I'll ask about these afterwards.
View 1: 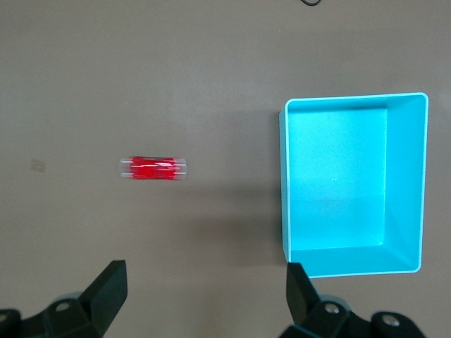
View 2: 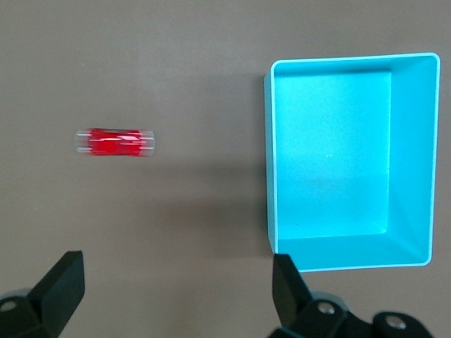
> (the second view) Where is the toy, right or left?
left
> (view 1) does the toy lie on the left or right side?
left
